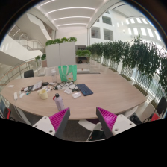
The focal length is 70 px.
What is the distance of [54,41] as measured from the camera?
2.596 meters

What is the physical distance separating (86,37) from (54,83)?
637.5 cm

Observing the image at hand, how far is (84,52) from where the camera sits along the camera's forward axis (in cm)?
314.2

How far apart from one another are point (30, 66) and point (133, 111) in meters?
5.487

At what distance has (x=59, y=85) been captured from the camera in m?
0.932

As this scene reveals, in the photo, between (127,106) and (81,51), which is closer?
(127,106)

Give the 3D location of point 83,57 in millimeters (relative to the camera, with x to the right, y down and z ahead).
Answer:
(-2, -1378, 3253)

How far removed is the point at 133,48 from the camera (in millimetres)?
1488

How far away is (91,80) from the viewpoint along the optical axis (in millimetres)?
1107

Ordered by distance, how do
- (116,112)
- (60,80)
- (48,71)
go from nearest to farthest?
(116,112) < (60,80) < (48,71)

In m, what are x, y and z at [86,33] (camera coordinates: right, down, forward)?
(0.221, -4.962, 5.164)

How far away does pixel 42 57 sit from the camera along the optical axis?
116.44 inches

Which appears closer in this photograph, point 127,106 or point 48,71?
point 127,106

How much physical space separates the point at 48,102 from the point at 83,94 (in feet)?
1.343

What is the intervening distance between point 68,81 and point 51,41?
303.4cm

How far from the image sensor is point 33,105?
1.708ft

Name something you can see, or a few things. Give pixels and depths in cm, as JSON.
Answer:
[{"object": "dark notebook", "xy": [85, 89], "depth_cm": 82.6}, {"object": "table", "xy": [112, 89], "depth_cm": 84.9}, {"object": "green bag", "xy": [68, 73], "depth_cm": 97.5}]

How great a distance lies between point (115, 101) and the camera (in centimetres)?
62.9
